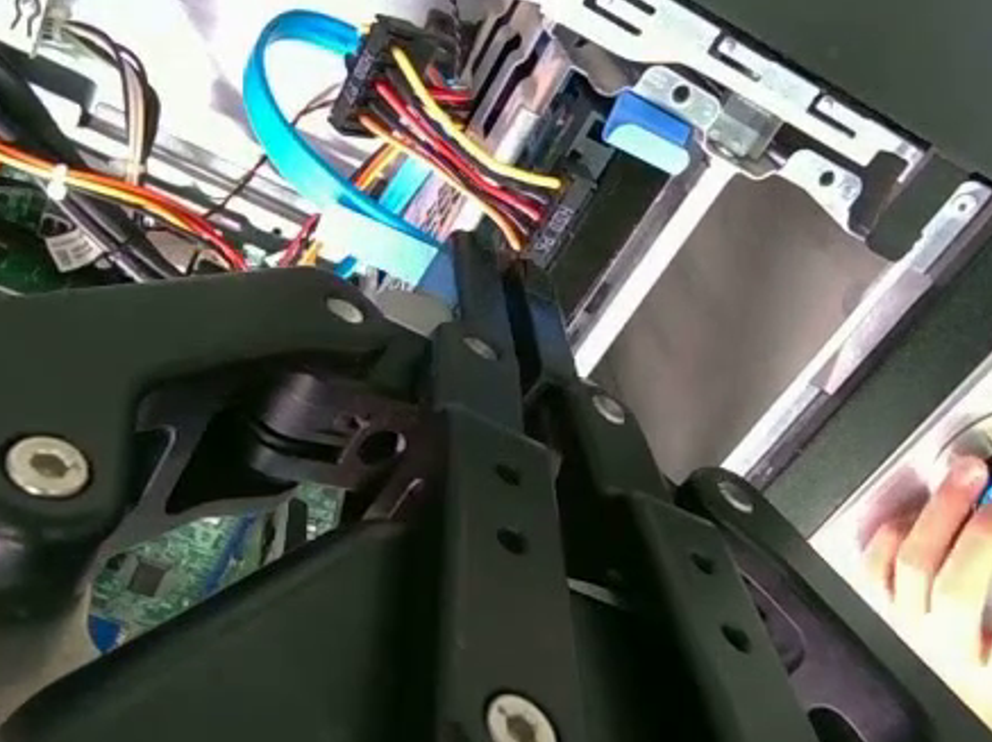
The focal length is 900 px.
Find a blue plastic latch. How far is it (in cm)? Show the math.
Position in the image: (643, 130)
Opposite edges: (610, 114), (690, 153)
Apparent size = √((690 − 610)² + (153 − 114)²) = 89 px
Physical size ≈ 1.7 cm
Depth = focal length × physical size ÷ apparent size = 900 × 1.7 ÷ 89 = 17.2 cm
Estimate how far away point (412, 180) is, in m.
0.25
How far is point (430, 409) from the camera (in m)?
0.11
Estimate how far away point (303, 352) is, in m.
0.10
